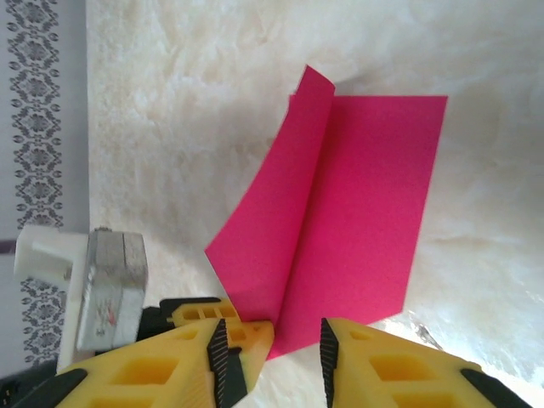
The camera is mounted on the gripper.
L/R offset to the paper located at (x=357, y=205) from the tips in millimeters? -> It's 44 mm to the right.
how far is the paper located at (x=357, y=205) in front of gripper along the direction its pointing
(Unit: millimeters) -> Roughly 89 mm.
